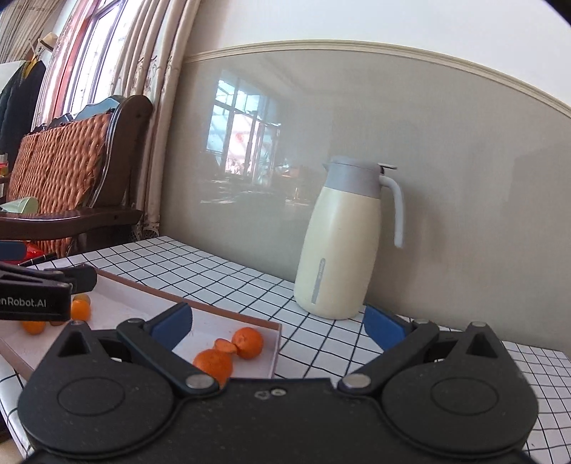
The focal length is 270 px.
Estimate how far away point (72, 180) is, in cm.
61.2
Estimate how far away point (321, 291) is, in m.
0.426
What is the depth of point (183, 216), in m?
0.725
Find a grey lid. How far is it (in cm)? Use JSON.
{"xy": [353, 178], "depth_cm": 39.7}
